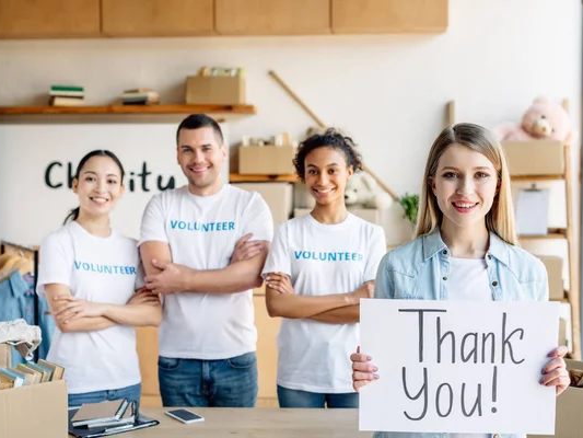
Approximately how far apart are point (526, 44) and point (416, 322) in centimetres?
317

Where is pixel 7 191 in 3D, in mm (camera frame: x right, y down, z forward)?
(-1736, -170, 4438)

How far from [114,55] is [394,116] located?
5.76ft

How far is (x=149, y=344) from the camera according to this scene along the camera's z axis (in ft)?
13.1

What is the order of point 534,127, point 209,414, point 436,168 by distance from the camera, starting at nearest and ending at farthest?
point 436,168
point 209,414
point 534,127

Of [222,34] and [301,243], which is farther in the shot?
[222,34]

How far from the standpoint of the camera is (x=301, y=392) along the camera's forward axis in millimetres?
2260

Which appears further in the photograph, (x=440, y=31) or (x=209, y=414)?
(x=440, y=31)

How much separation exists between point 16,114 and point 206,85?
1.24 m

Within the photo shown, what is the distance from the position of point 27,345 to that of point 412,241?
1.00 metres

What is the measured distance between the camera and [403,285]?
1592 millimetres

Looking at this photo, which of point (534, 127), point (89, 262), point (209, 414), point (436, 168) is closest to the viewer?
point (436, 168)

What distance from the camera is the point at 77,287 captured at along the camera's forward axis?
2.28 meters

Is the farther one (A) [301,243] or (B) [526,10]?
(B) [526,10]

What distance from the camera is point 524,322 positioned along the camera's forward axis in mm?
1471

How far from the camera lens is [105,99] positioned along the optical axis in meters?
4.49

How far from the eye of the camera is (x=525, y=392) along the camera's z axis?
148 centimetres

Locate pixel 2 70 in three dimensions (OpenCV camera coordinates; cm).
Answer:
(-181, -93, 455)

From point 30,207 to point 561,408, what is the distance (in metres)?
3.58

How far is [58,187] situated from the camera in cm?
443

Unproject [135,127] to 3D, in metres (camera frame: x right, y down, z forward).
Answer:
(-0.94, -0.55, 4.37)

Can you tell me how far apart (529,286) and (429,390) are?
324 millimetres

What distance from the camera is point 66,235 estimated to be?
2.32m
